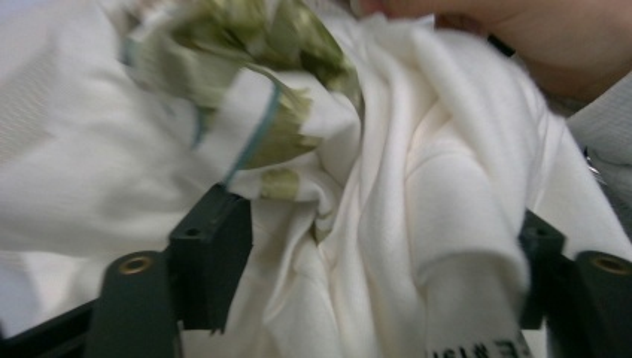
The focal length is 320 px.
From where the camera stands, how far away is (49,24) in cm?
26.3

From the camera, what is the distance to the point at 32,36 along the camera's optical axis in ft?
0.835

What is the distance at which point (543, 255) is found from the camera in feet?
0.231

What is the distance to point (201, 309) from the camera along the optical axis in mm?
70

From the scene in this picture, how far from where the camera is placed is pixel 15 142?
7.72 inches

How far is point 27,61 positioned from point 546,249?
32.9 centimetres

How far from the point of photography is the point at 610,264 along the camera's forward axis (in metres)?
0.065

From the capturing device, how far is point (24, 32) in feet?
0.846

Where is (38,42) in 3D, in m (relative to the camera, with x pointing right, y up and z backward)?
(-0.217, 0.107, -0.250)

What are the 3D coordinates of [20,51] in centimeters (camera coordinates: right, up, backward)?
(-22.5, 9.7, -24.4)

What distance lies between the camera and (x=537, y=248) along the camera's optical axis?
7.0 cm

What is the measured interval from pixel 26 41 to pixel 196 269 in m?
0.300

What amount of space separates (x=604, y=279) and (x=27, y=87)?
0.312 metres
